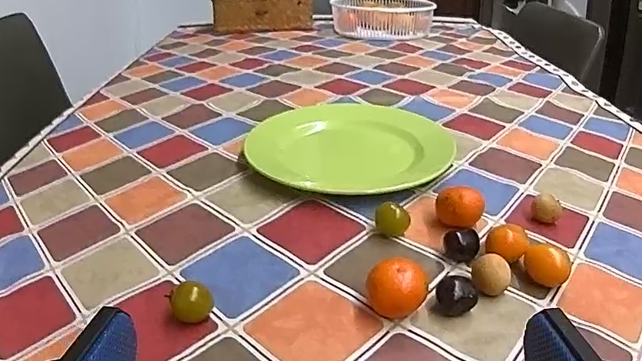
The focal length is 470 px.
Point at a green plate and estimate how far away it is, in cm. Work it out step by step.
Position in the image: (342, 149)
Edge pixels: (243, 149), (455, 149)
Span in pixels = 455 - 243 = 212 px
Actual span ~ 21.8 cm
Distance from the camera = focal length * actual span / span in pixels = 470 * 21.8 / 212 = 48.3 cm
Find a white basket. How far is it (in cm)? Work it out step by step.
Position in the image: (363, 17)
Edge pixels: (332, 15), (433, 18)
Span in pixels = sqrt((433 - 332)**2 + (18 - 15)**2) = 101 px
Actual span ~ 23.9 cm
Distance from the camera = focal length * actual span / span in pixels = 470 * 23.9 / 101 = 111.2 cm
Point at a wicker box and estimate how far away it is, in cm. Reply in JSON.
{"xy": [282, 7], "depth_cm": 112.7}
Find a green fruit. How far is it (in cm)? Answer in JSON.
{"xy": [192, 298], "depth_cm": 28.5}
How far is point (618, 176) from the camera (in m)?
0.47
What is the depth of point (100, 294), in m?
0.31
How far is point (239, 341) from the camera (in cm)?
27.9
